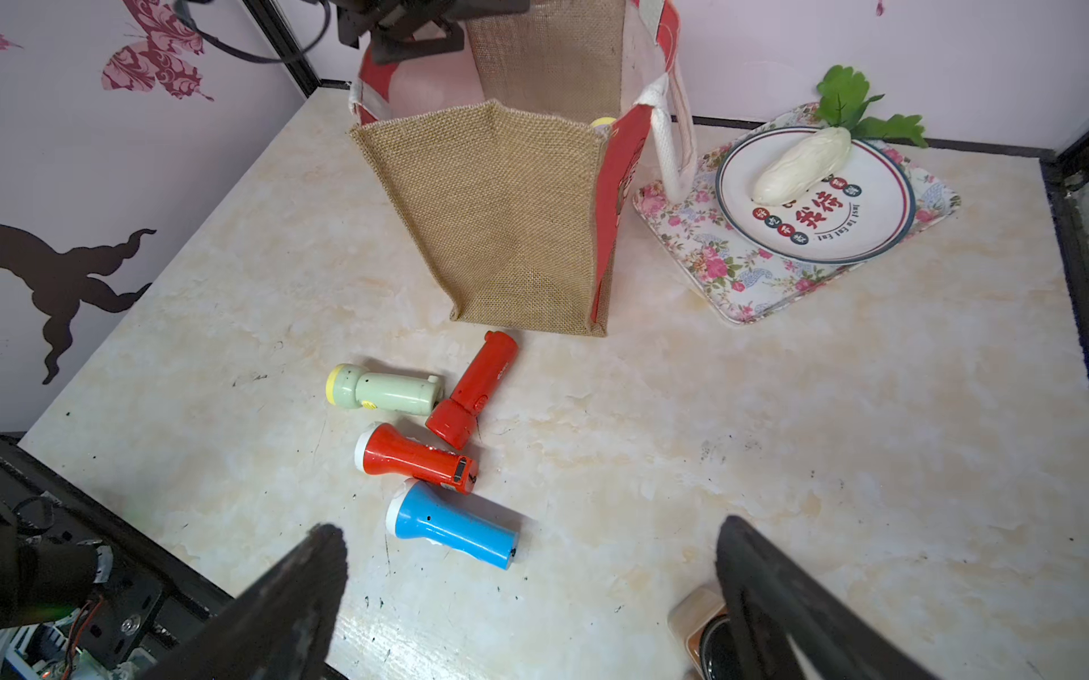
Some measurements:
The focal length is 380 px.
the white radish width (real): 4.6 cm
